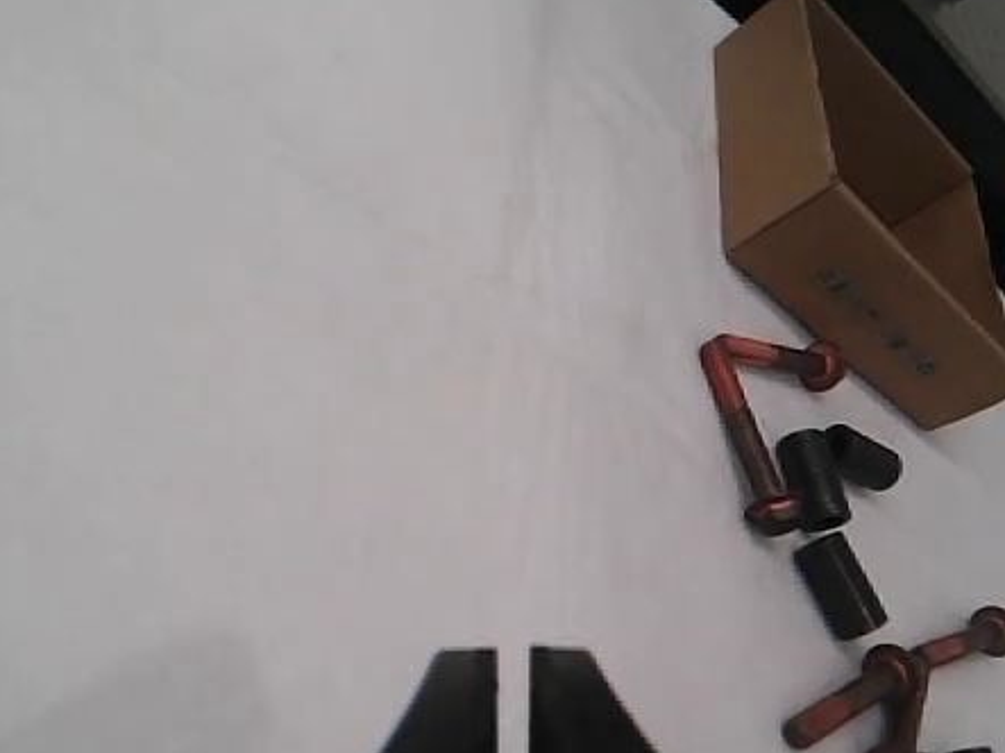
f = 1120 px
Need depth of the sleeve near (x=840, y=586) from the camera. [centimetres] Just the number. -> 38
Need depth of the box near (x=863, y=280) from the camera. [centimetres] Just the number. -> 46
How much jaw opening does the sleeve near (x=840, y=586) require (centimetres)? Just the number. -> 2
